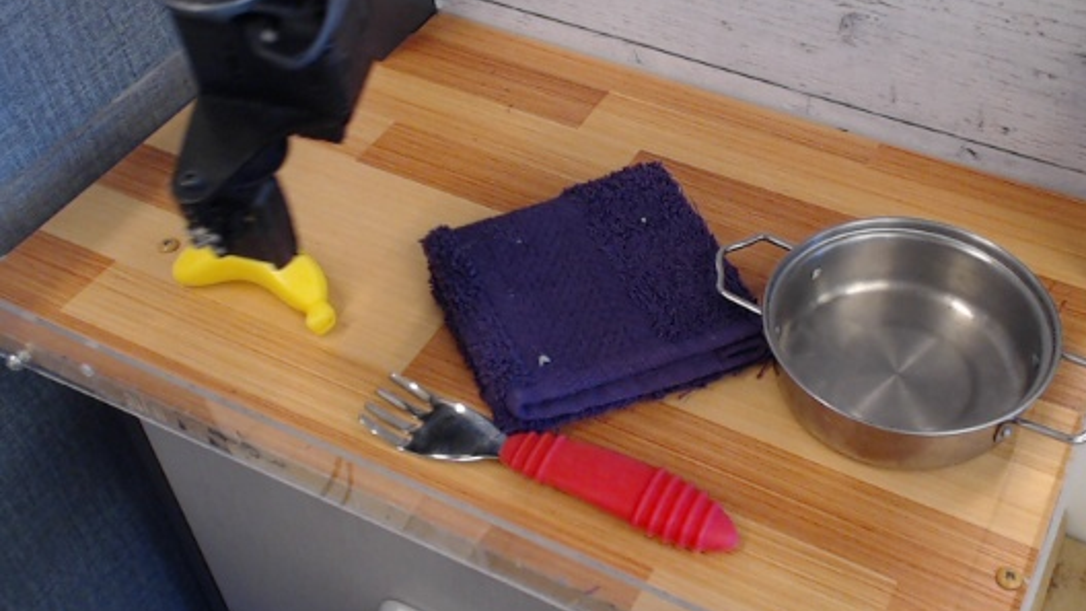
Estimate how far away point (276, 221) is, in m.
0.391
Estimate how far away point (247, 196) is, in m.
0.373
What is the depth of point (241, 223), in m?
0.385
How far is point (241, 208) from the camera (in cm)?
37.8
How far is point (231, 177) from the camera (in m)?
0.371
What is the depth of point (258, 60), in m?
0.358
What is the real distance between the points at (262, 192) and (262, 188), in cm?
0.1
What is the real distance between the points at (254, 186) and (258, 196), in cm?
0.4
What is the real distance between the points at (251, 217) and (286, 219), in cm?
2.1
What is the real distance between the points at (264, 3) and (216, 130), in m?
0.049
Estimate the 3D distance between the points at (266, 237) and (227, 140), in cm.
3.8
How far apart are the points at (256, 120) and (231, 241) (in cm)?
6.0
